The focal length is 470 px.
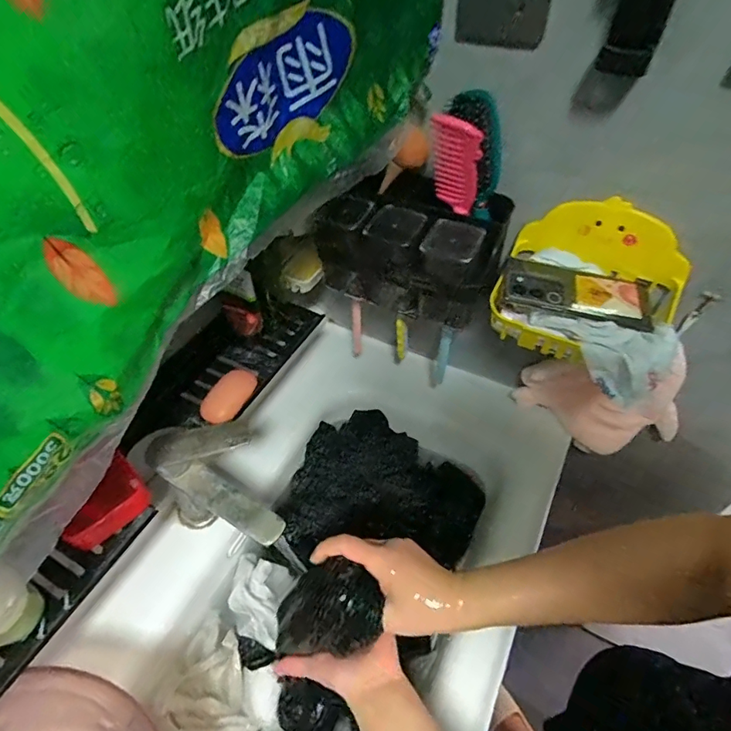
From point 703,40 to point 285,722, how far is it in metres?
0.79

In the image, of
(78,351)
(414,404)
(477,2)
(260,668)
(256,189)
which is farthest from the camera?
(414,404)

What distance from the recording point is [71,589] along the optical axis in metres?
0.47

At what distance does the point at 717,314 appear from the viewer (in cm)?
54.4

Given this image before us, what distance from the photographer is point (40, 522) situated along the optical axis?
1.113 ft

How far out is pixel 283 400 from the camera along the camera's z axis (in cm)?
79.6

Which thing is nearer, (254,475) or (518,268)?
(518,268)

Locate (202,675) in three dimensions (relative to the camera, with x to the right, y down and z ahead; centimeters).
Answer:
(-20.1, 38.2, 58.4)

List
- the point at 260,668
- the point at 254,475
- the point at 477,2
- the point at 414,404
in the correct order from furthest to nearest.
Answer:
the point at 414,404 > the point at 254,475 > the point at 260,668 > the point at 477,2

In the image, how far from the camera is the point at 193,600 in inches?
25.86

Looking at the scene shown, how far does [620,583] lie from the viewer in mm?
364

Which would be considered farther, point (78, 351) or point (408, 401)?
point (408, 401)

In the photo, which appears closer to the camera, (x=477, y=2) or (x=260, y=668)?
(x=477, y=2)

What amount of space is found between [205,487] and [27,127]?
1.309 feet

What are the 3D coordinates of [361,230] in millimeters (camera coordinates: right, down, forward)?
(-5, -158, 554)

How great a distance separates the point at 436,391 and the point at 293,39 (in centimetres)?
55.2

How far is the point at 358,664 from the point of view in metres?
0.43

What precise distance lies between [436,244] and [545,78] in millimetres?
209

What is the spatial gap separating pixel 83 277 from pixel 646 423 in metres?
0.70

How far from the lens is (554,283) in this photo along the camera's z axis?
0.55 meters

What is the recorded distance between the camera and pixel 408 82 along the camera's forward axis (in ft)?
1.58

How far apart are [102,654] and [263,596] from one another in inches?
7.78

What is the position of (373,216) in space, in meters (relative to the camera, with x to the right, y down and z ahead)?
(0.010, -0.176, 0.560)
